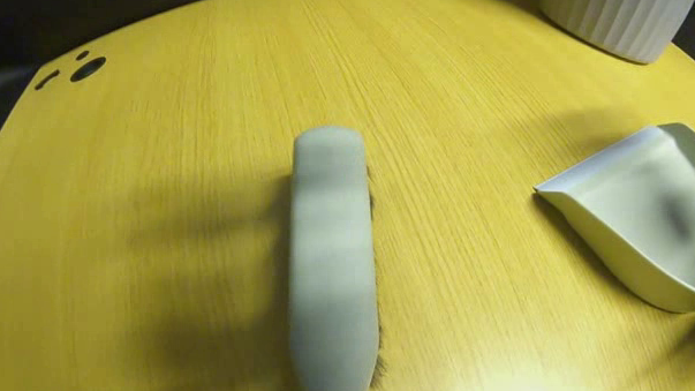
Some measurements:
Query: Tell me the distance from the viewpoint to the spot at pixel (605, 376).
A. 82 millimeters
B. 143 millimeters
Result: B.
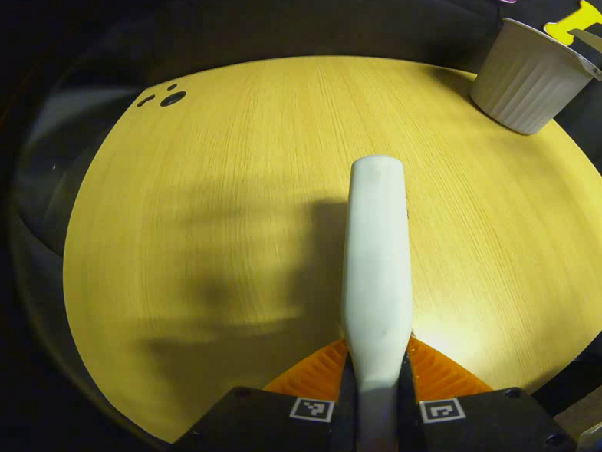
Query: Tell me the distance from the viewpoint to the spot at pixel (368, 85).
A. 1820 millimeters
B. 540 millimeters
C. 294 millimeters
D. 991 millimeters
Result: C.
